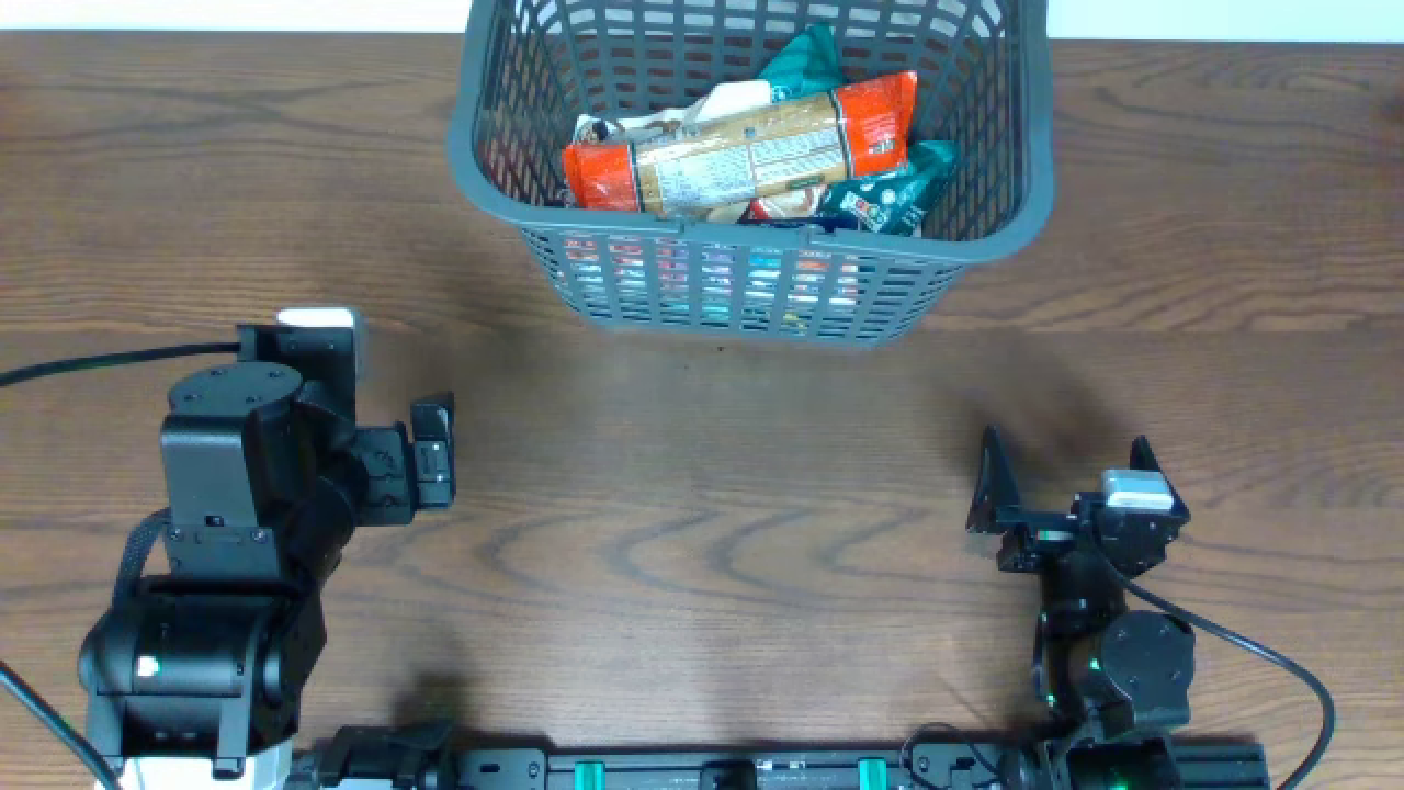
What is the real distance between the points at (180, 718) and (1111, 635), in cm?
49.9
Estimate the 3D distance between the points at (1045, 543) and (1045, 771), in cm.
15.0
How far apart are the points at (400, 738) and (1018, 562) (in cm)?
45.8
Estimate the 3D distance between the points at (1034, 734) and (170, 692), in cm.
56.1
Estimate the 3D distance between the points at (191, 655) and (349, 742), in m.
0.31
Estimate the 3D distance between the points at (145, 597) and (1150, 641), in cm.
54.0
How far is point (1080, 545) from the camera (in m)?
0.69
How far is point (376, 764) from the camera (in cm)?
67.3
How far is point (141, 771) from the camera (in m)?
0.41
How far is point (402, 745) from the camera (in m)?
0.69
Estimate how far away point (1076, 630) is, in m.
0.68
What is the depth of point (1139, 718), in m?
0.58
